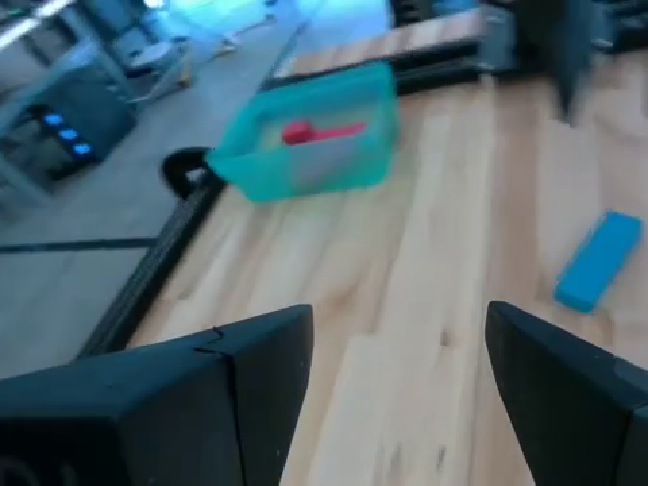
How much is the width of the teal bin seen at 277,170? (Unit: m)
0.203 metres wide.
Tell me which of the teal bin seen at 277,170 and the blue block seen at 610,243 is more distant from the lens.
The teal bin lies farther out.
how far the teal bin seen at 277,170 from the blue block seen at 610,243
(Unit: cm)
My estimate is 30.8 centimetres.
